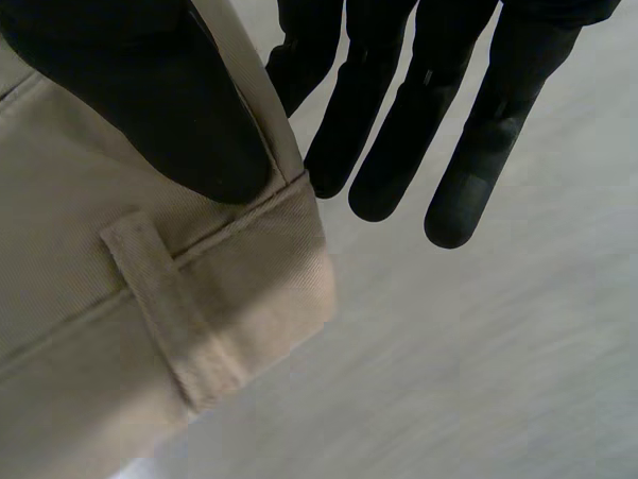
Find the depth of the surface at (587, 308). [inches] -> Around 21.0 inches.
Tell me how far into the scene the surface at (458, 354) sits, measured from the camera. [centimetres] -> Approximately 53.4 centimetres.
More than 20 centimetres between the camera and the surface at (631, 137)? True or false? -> true
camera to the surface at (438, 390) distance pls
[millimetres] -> About 532 millimetres.
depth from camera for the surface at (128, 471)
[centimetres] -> Roughly 53.0 centimetres from the viewpoint.
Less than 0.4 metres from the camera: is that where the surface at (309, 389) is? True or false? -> false
